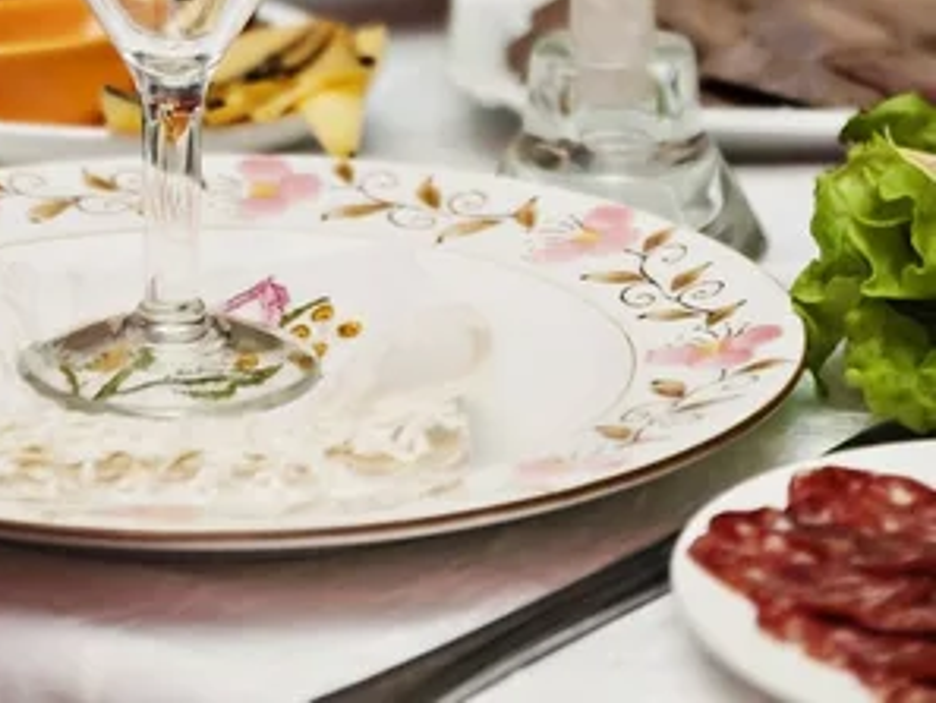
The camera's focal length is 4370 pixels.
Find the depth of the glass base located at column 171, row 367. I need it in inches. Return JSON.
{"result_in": 39}
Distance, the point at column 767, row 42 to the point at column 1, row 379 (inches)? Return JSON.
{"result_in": 13}
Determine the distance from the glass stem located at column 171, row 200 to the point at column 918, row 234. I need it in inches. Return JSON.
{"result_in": 7}
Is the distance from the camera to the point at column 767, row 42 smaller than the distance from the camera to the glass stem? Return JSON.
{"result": false}
